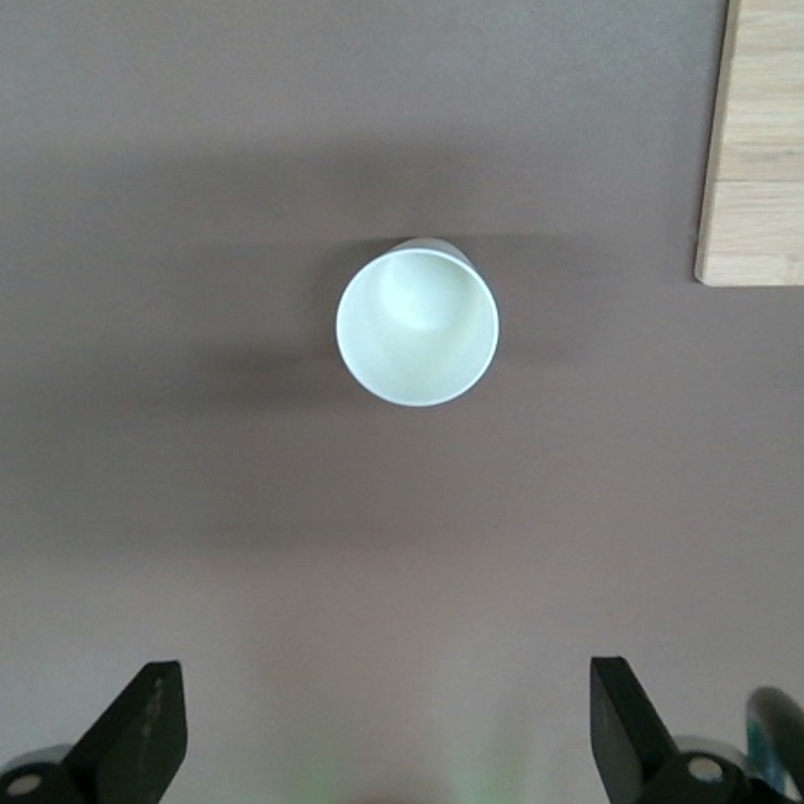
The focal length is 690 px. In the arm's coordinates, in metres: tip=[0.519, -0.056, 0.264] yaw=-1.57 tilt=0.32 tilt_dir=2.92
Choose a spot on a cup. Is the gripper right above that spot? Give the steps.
Cup: pixel (418, 318)
Where the gripper would land: (436, 354)
Error right in the picture ~ -0.012 m
Error up in the picture ~ 0.010 m
Picture right, in the arm's axes = (cos(yaw), sin(yaw)) = (cos(-1.57), sin(-1.57)) = (0.001, -1.000)
Picture up, in the arm's axes = (-sin(yaw), cos(yaw)) = (1.000, 0.001)
Move = error right * picture right + error up * picture up = -0.012 * (0.001, -1.000) + 0.010 * (1.000, 0.001) = (0.010, 0.012) m
Goal = tip + move = (0.519, -0.056) + (0.010, 0.012) = (0.529, -0.044) m
Length of the move = sqrt(0.010**2 + 0.012**2) = 0.016 m
Lined up (within 0.02 m)? 0.016 < 0.02, so yes
